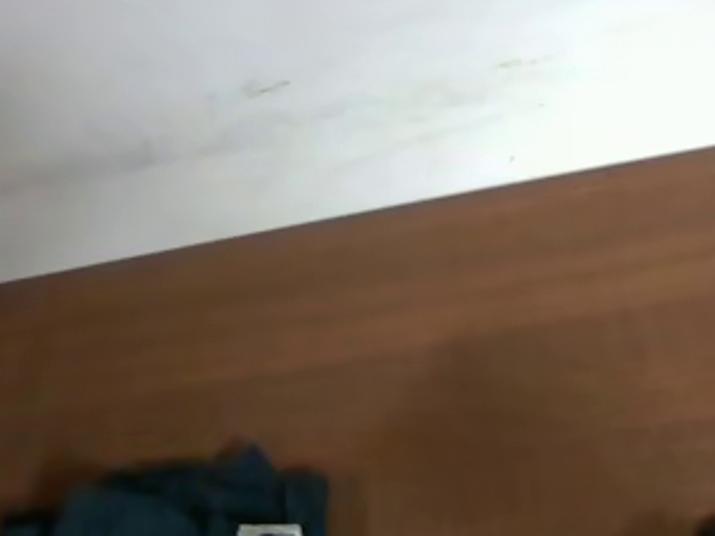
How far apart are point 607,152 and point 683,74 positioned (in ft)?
0.318

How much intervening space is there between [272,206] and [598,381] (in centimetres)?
33.0

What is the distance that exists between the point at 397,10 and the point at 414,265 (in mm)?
228

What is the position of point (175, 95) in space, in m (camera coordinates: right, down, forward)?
(-0.136, -0.129, 0.605)

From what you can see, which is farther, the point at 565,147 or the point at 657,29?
the point at 565,147

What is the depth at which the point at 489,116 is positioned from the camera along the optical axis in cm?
64.7

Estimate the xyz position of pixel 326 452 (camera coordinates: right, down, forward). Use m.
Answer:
(-0.024, 0.149, 0.614)

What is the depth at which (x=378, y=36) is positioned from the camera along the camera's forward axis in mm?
571

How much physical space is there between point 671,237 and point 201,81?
40.7 centimetres

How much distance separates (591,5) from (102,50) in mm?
351

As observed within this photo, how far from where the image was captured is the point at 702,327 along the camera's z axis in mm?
601

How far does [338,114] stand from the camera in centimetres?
63.2

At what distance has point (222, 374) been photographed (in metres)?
0.673

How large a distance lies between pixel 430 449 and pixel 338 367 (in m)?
0.110

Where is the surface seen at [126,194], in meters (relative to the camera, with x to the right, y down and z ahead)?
(-0.199, -0.062, 0.692)

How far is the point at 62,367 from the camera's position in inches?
28.11

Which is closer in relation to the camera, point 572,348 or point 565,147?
point 572,348

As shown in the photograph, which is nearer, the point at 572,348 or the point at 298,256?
the point at 572,348

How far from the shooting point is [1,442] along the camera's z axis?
68.4cm

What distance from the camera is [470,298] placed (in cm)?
66.1

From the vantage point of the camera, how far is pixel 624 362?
59.9cm
